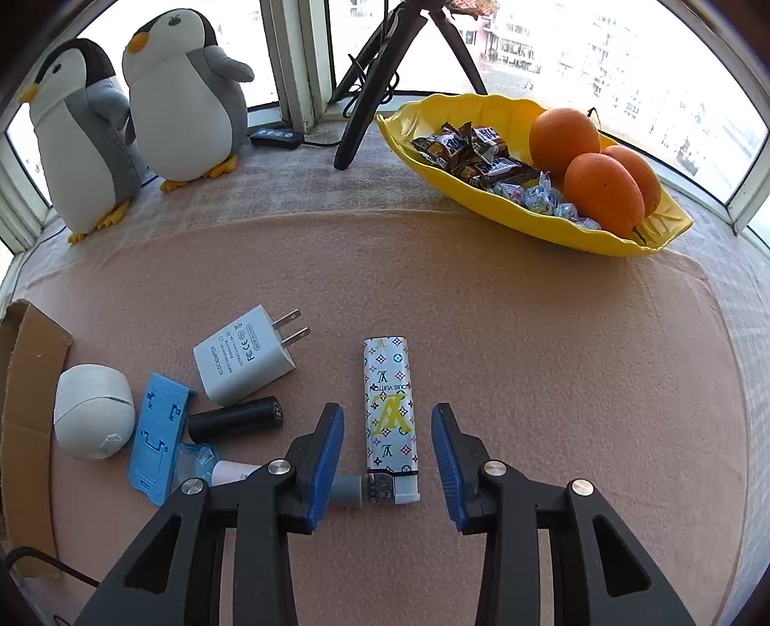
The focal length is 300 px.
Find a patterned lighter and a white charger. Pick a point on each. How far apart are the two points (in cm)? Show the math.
Patterned lighter: pixel (391, 436), depth ≈ 12.9 cm
White charger: pixel (247, 355), depth ≈ 13.3 cm
Difference in the image plane ≈ 7.8 cm
Depth difference = 13.3 − 12.9 = 0.4 cm
Straight-line distance = √(difference in the image plane² + depth difference²) = √(7.8² + 0.4²) = 7.8 cm
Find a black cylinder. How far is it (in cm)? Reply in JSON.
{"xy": [260, 413], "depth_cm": 12.9}
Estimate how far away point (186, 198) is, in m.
0.23
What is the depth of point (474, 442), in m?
0.09
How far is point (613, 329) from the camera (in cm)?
16.3
